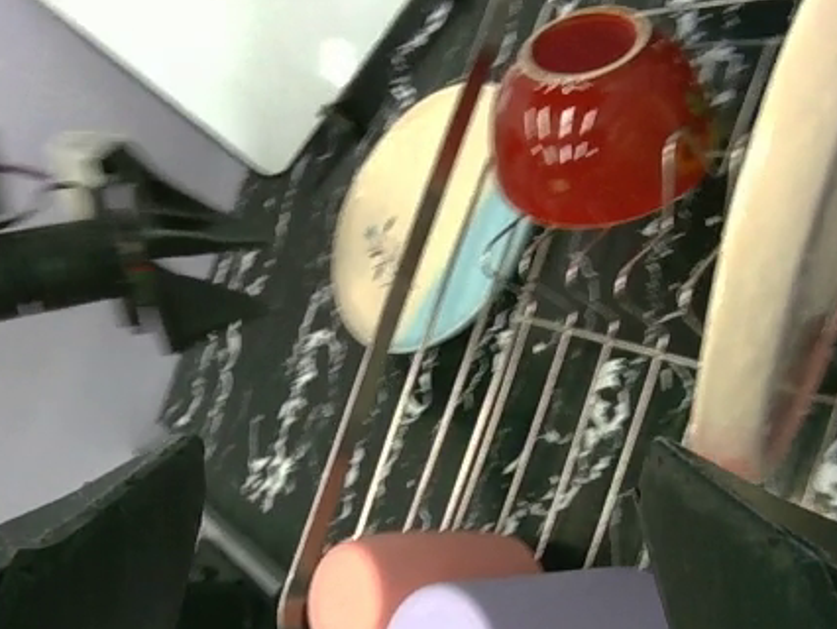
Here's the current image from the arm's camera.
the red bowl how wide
about 0.099 m
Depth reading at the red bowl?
about 0.341 m
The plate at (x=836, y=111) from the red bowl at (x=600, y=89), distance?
about 0.185 m
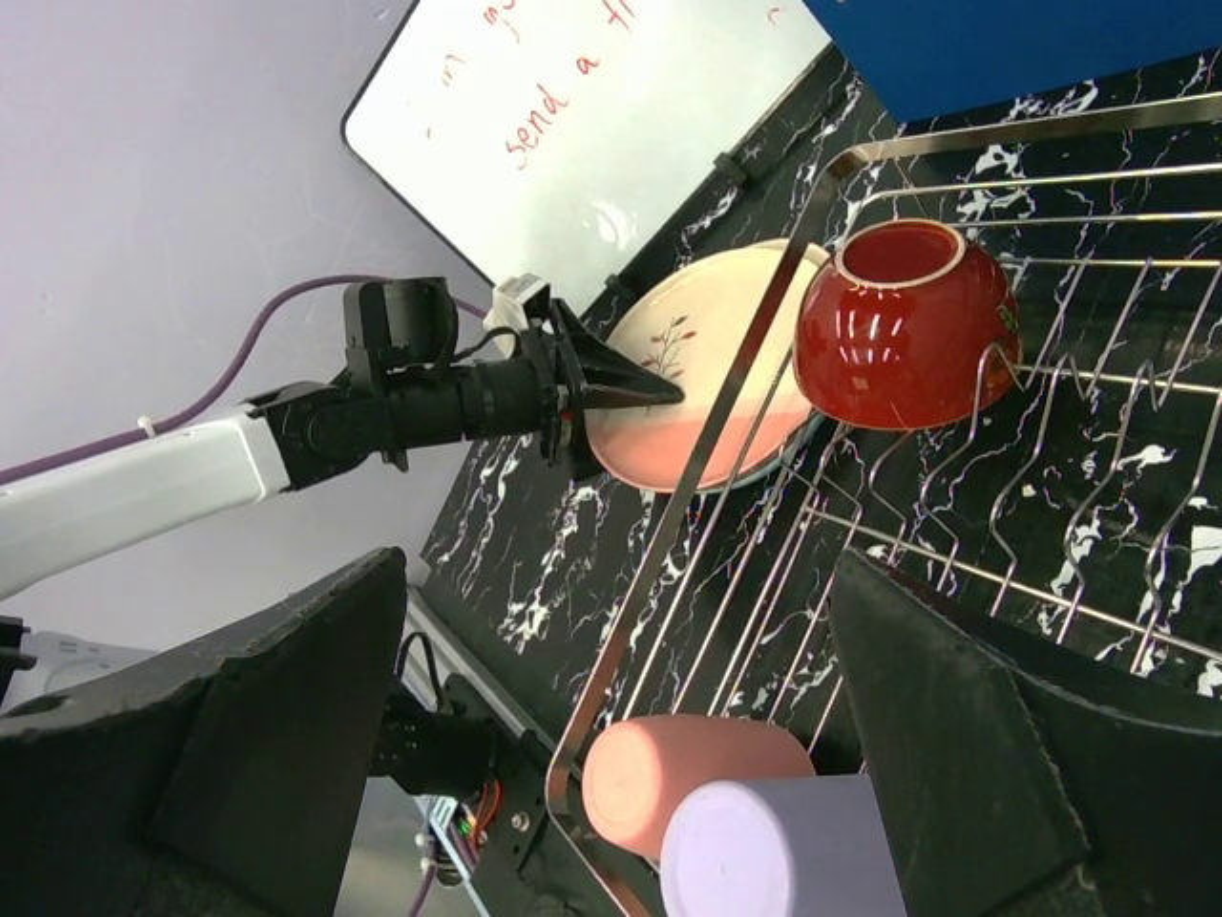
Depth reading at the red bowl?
about 0.344 m
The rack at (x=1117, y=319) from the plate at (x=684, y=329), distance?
about 0.309 m
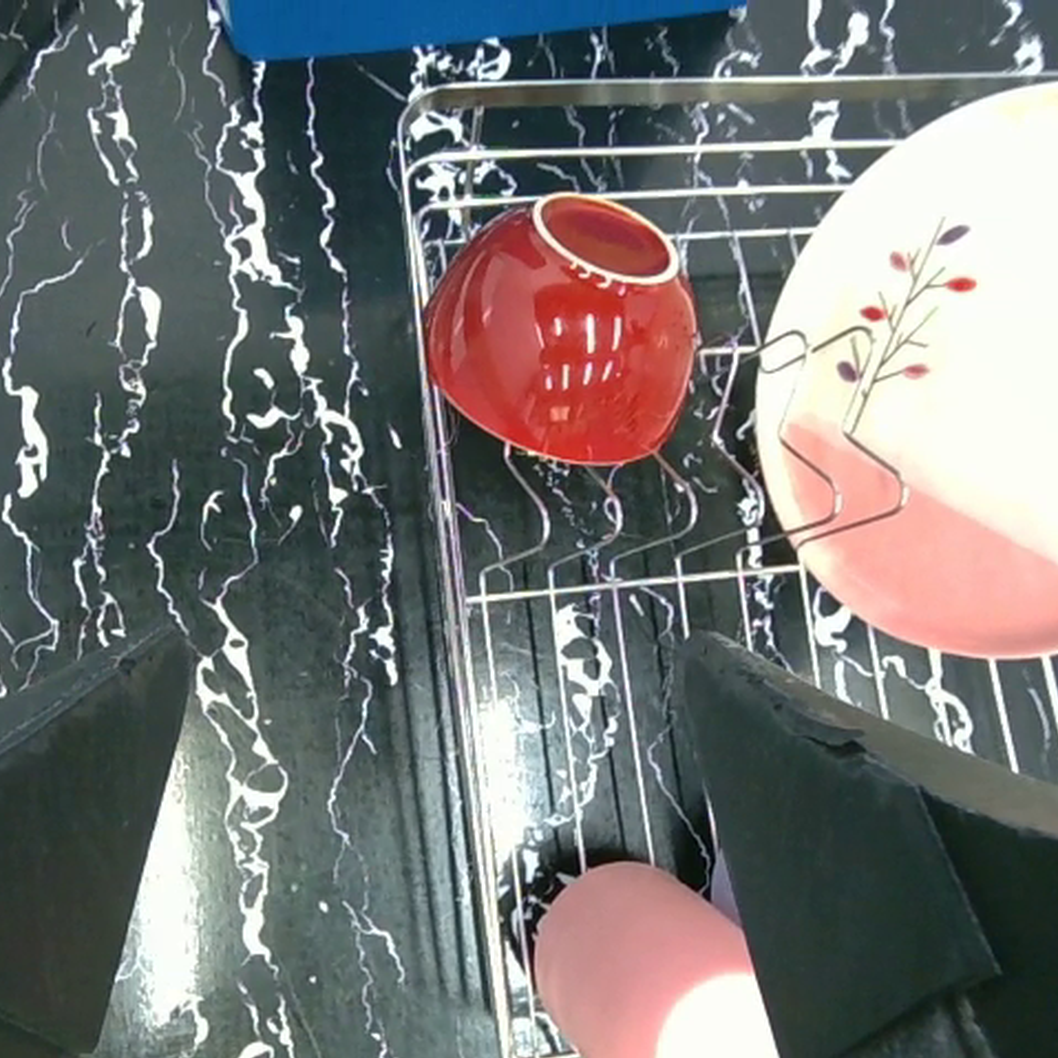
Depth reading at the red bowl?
about 0.307 m
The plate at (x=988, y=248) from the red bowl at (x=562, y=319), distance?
about 0.167 m
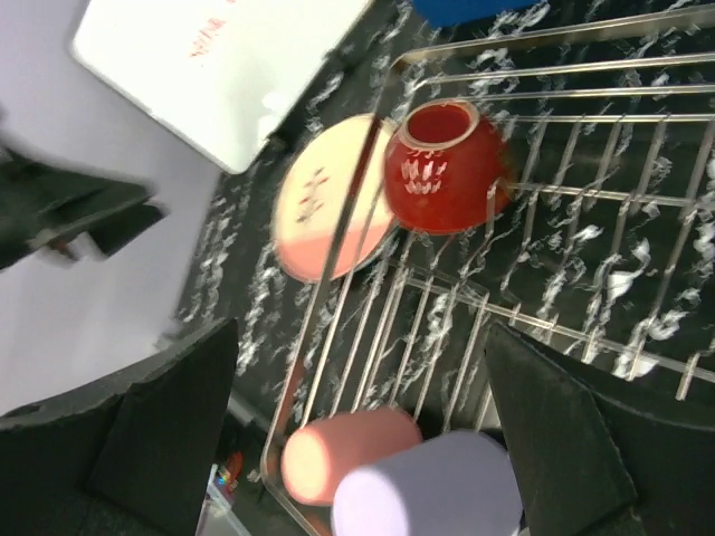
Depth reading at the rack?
about 0.338 m
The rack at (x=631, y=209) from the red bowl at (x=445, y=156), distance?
about 0.153 m
